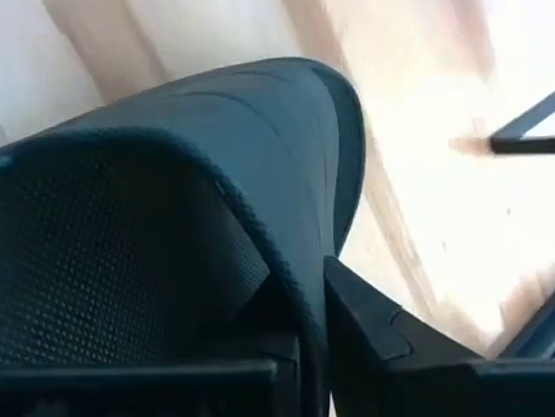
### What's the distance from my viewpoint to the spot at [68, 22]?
Close to 13.4 centimetres.

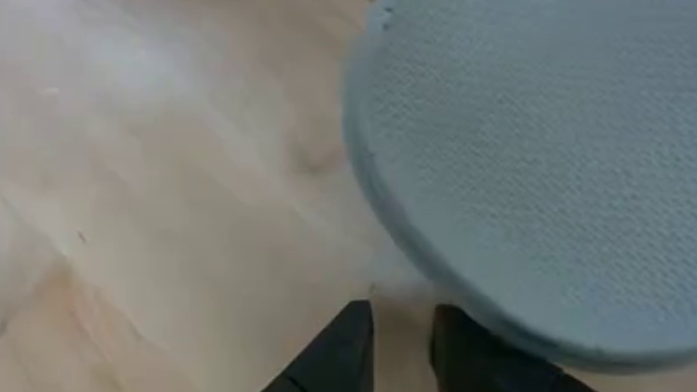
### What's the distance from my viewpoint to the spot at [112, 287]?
Close to 12.4 centimetres.

